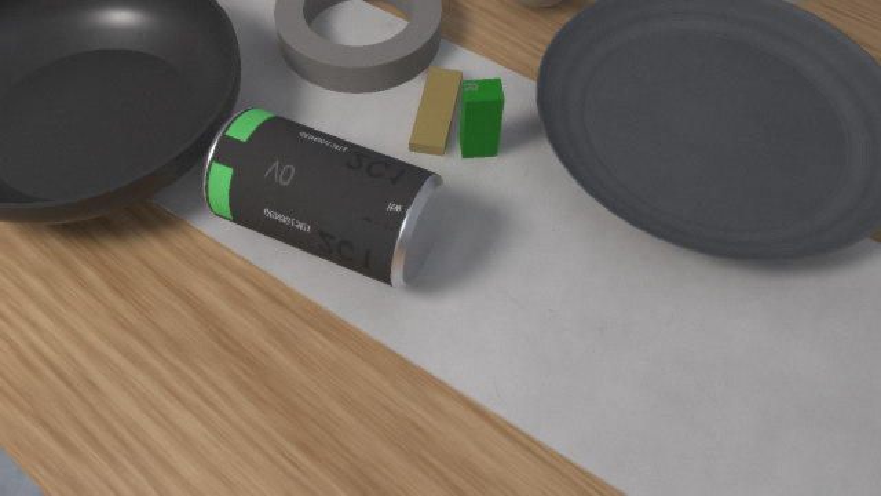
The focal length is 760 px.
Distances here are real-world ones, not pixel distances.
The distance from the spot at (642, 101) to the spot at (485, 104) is 5.0 inches.
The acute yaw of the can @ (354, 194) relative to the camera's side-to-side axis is 24 degrees.
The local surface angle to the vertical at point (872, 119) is 66 degrees.
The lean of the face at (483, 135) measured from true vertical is 0 degrees.
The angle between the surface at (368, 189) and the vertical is 78 degrees.
